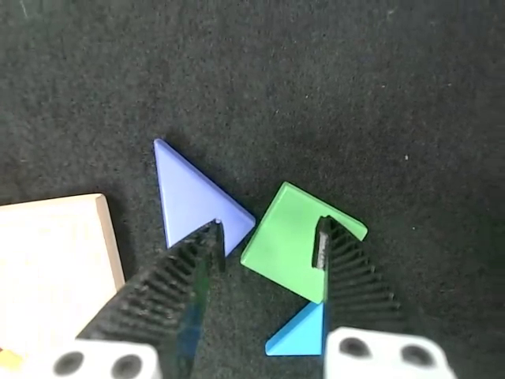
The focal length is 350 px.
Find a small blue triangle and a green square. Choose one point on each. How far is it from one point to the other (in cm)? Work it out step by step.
Small blue triangle: pixel (193, 200), depth ≈ 13.0 cm
Green square: pixel (278, 253), depth ≈ 13.4 cm
Difference in the image plane ≈ 3.7 cm
Depth difference = 13.4 - 13.0 = 0.4 cm
Distance = √(difference in the image plane² + depth difference²) = √(3.7² + 0.4²) = 3.7 cm
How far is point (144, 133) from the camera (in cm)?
13.5
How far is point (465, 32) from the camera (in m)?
0.124
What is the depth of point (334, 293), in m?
0.091
